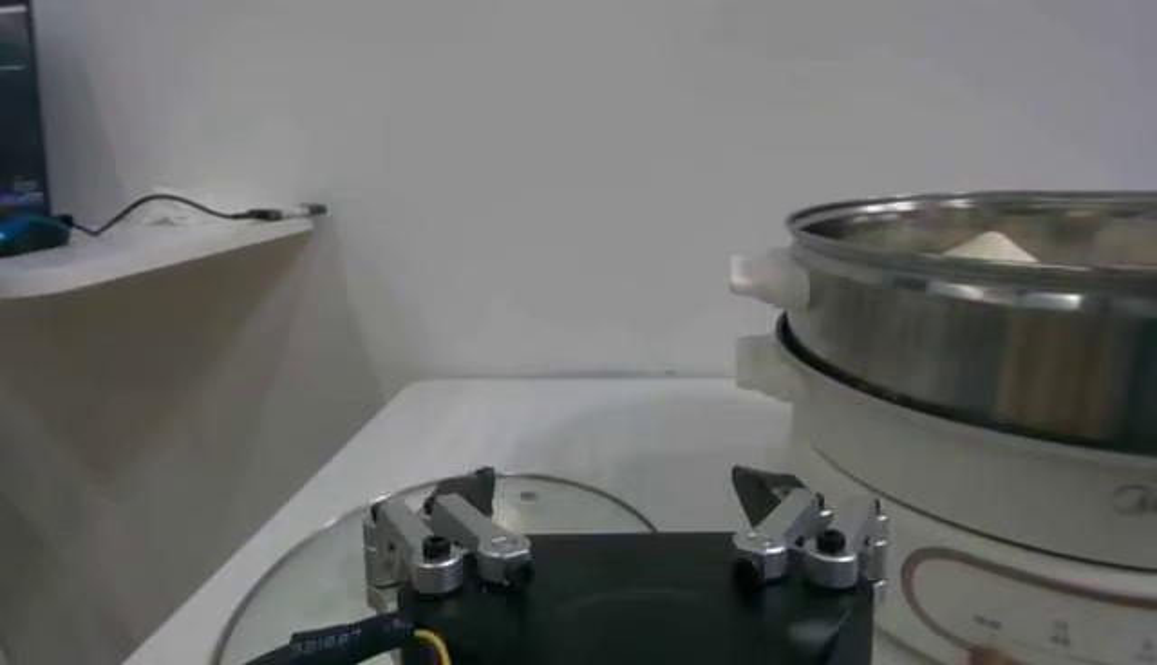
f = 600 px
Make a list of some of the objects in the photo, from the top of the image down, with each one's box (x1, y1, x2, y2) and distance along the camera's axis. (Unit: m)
stainless steel steamer pot: [732, 192, 1157, 455], 0.234 m
white electric cooker: [730, 192, 1157, 665], 0.254 m
black computer mouse: [0, 213, 71, 257], 0.484 m
glass lid: [213, 475, 654, 665], 0.408 m

